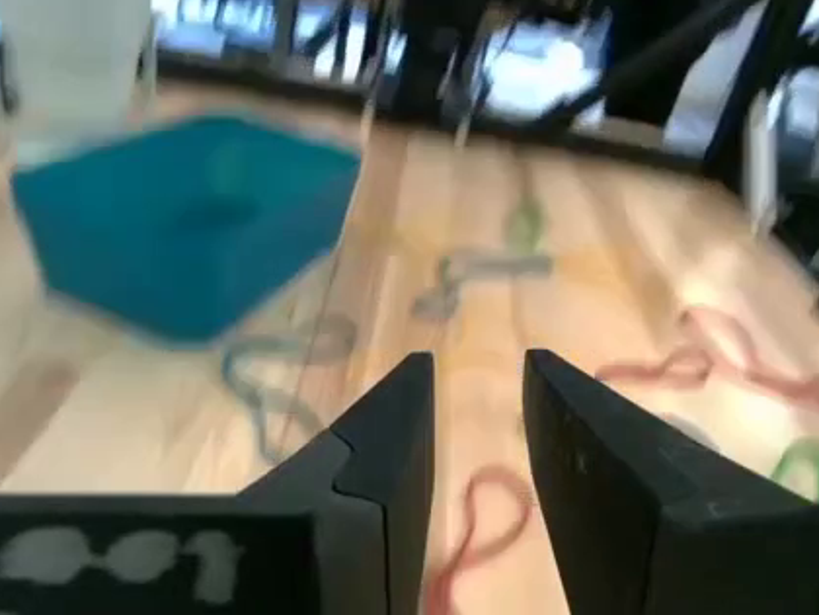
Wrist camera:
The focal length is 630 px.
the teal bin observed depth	0.30 meters
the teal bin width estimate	0.19 meters
